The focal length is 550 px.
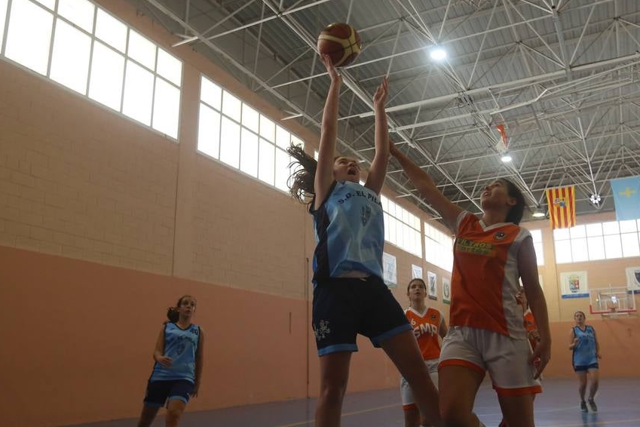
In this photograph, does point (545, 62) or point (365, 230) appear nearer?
point (365, 230)

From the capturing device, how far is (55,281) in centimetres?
944

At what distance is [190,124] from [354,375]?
9.78 metres

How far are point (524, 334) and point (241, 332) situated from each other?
36.9 feet

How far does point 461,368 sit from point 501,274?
0.52 meters

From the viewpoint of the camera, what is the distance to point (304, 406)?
12547 mm

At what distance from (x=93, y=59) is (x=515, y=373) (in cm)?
1062

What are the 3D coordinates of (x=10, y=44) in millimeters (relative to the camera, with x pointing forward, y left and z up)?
(9532, 5006, 2728)

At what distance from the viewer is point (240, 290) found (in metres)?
13.6

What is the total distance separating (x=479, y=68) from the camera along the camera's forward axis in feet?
54.8

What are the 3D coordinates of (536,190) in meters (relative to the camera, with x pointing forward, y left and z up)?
(26.02, -10.41, 1.09)

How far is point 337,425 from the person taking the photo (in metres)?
2.53

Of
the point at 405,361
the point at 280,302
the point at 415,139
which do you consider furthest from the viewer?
the point at 415,139

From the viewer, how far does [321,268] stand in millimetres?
2743

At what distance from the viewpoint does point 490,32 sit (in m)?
15.0

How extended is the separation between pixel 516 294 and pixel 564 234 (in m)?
26.7

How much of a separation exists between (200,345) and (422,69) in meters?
13.5

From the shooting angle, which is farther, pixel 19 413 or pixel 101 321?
pixel 101 321

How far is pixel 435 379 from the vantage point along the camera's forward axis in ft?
20.7

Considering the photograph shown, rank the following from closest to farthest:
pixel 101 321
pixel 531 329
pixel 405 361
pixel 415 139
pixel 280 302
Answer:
1. pixel 405 361
2. pixel 531 329
3. pixel 101 321
4. pixel 280 302
5. pixel 415 139

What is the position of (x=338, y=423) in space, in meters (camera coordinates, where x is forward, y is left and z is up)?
(2.55, -0.09, -0.99)

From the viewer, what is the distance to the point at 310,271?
17067 mm

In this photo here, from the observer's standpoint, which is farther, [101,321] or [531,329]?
[101,321]
